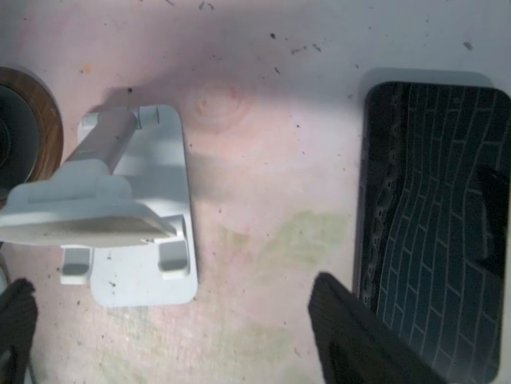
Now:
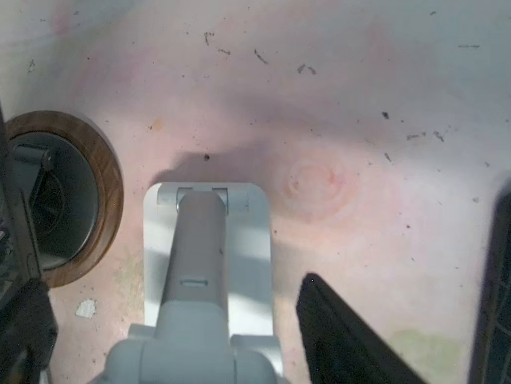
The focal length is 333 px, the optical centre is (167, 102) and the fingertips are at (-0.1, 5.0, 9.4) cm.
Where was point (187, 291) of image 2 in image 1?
[79, 156]
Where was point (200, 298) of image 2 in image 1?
[87, 158]
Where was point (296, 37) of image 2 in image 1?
out of view
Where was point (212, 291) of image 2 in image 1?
[101, 155]
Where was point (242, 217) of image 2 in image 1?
[156, 130]
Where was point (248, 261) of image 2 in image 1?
[165, 169]
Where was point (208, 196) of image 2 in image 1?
[122, 112]
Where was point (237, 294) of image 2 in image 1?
[160, 197]
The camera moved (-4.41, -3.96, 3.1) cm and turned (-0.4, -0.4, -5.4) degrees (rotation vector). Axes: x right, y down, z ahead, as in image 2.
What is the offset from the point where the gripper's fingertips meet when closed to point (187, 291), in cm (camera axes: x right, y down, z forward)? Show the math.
Match in image 1: (79, 156)
Lens distortion: small
Corrected for the turn = (79, 156) rotated by (0.4, 0.4, 5.4) degrees = (77, 145)
Disparity in y = 145 − 291 = -146 px
Pixels from centre = 145 − 102 = 43 px
Depth = (focal length × move down − pixels from centre × move ahead) / disparity = (333 × (-3.96) − 43 × 3.1) / (-146) = (-1318.68 − 133.3) / (-146) = -1451.98 / (-146) = 9.9 cm
Right of the camera ≈ 0.6 cm
Down from the camera ≈ 5.2 cm
From the fingertips = (right, down, depth) − fingertips = (0.6, 5.2, 9.9) − (-0.1, 5.0, 9.4) = (0.7, 0.2, 0.5) cm
Between the fingers? yes
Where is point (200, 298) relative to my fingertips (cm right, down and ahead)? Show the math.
Match in image 1: (87, 158)
Lens distortion: small
Corrected for the turn = (87, 158) rotated by (0.4, 0.4, 5.4) degrees = (85, 148)
Disparity in y = 148 − 298 = -150 px
Pixels from centre = 148 − 102 = 46 px
Depth = (focal length × move down − pixels from centre × move ahead) / disparity = (333 × (-3.96) − 46 × 3.1) / (-150) = (-1318.68 − 142.6) / (-150) = -1461.28 / (-150) = 9.7 cm
Right of the camera ≈ 0.9 cm
Down from the camera ≈ 5.3 cm
From the fingertips = (right, down, depth) − fingertips = (0.9, 5.3, 9.7) − (-0.1, 5.0, 9.4) = (1.0, 0.3, 0.3) cm
Between the fingers? yes
